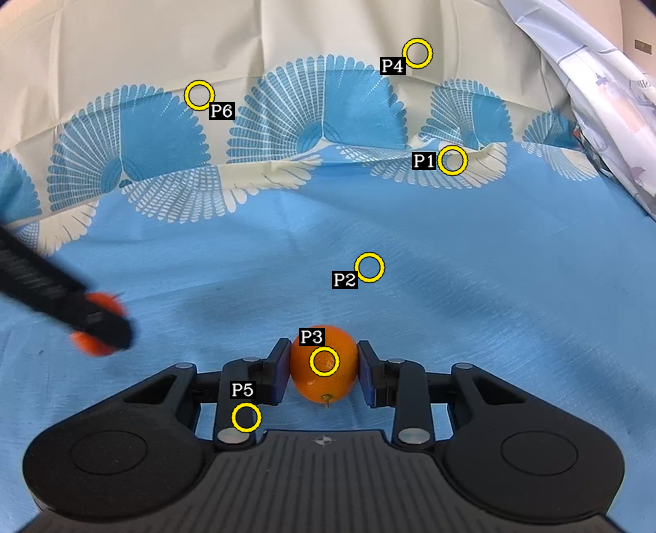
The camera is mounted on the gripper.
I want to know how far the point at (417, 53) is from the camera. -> About 36.6 cm
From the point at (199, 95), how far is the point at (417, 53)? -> About 32.8 cm
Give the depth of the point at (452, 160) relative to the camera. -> About 37.2 cm
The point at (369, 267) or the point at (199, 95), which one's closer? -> The point at (369, 267)
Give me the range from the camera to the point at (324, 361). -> About 11.8 cm
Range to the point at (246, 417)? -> About 6.5 cm
